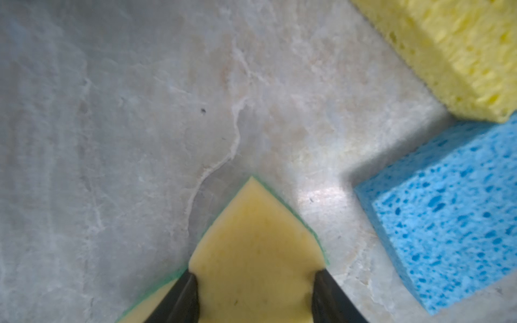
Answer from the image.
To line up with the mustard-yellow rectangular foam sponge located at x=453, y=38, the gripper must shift right.
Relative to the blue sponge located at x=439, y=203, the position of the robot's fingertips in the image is lower.
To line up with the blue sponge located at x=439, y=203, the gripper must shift right.
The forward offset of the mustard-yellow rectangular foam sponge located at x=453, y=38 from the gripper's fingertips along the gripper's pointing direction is 14 millimetres.
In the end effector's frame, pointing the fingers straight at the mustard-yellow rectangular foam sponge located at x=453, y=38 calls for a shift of 71 millimetres right and 97 millimetres up.
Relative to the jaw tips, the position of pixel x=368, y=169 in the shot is higher.
